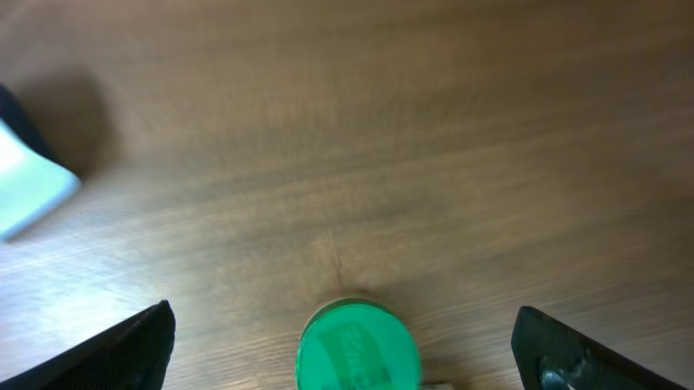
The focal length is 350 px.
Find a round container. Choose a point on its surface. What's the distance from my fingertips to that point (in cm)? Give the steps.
Where the fingertips would meet: at (342, 323), depth ≈ 9.5 cm
Round container: at (358, 355), depth ≈ 18.5 cm
Ahead = object depth − fingertip depth = 18.5 − 9.5 = 9.0 cm
Right of the fingertips ≈ 0.8 cm
Down from the fingertips ≈ 5.0 cm
Straight-line distance = √(ahead² + right² + down²) = √(9.0² + 0.8² + 5.0²) = 10.3 cm
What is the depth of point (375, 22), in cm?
31.7
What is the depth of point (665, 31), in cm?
32.4
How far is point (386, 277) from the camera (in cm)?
27.4
